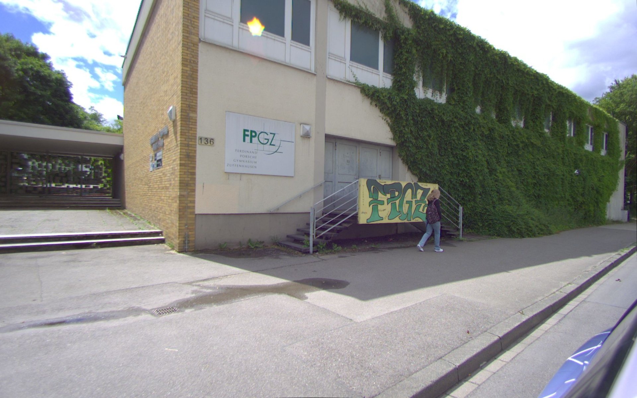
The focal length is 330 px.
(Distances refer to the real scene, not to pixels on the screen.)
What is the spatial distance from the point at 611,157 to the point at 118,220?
109 ft

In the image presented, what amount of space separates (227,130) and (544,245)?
10.6 m

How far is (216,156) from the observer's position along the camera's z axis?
8.02 m

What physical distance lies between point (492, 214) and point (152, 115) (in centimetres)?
1350

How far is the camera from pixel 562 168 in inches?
761

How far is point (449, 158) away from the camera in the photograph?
42.9ft

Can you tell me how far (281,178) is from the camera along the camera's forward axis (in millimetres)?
9066

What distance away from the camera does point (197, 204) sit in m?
7.75

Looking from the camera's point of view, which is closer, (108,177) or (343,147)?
(343,147)

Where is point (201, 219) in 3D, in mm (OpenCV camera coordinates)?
(-2684, 544, 7827)

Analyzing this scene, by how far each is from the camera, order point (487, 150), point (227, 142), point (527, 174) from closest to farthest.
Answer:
point (227, 142)
point (487, 150)
point (527, 174)

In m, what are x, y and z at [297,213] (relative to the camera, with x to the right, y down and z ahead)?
(-0.47, 0.50, 9.39)

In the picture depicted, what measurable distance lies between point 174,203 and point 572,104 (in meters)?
23.8

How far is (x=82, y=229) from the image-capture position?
28.3 ft

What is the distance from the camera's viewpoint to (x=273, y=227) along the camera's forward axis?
896 centimetres

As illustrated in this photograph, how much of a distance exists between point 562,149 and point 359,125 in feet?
52.0

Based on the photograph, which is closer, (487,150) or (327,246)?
(327,246)

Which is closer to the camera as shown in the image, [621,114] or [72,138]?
[72,138]

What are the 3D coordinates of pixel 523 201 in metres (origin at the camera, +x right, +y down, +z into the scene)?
(9.20, 0.28, 14.49)

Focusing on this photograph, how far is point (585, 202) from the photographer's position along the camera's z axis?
21208mm

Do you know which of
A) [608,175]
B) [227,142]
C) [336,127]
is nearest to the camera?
[227,142]

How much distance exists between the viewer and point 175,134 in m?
8.00

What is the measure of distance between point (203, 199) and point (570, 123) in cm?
2270
